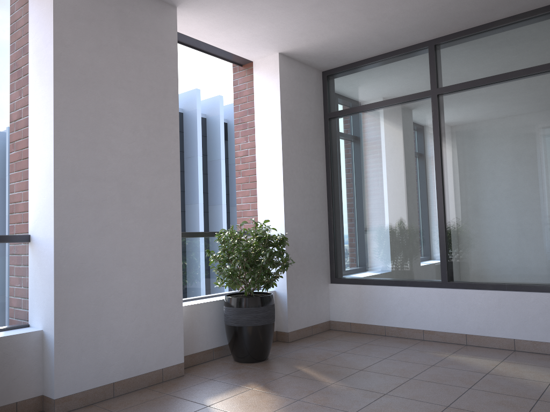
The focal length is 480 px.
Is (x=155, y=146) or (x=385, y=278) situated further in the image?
(x=385, y=278)

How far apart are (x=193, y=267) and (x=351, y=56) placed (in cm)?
272

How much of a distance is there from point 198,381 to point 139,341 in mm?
528

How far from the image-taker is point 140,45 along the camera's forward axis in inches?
139

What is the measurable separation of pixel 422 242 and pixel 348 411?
229 centimetres

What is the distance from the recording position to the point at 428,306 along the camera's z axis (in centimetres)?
453

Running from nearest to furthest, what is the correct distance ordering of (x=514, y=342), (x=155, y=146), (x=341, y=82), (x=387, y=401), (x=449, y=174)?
(x=387, y=401) → (x=155, y=146) → (x=514, y=342) → (x=449, y=174) → (x=341, y=82)

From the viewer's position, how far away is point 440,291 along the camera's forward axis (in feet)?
14.6

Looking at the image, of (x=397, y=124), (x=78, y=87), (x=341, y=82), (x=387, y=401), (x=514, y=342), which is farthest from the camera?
(x=341, y=82)

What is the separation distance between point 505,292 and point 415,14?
8.24 ft

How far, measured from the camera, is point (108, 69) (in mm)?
3306

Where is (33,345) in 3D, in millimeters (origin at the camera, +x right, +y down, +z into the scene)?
(-1492, 861, 2943)

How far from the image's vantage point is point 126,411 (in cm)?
291

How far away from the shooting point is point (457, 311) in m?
4.36

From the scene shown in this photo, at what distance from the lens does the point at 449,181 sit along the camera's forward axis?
14.8ft

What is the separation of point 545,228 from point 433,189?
1019 mm

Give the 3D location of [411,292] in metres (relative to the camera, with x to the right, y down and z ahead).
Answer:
(1.33, 0.85, 4.65)

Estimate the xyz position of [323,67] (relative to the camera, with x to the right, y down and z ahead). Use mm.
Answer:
(542, -1543, 5313)

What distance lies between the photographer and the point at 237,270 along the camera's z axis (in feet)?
12.6

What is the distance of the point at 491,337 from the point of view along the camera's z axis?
4169mm

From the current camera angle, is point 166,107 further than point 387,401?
Yes

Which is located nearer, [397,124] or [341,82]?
[397,124]

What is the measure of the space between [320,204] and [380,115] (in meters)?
1.14
